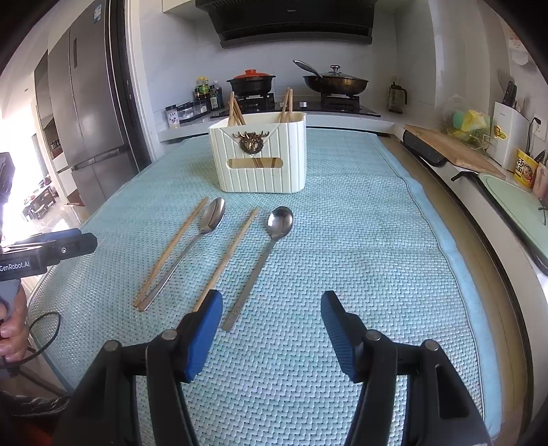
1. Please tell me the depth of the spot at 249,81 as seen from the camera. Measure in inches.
31.5
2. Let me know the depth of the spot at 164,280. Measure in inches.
9.2
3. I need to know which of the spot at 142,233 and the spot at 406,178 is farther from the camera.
spot at 406,178
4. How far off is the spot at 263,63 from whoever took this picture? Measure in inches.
38.1
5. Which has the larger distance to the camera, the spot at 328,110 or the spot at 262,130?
spot at 328,110
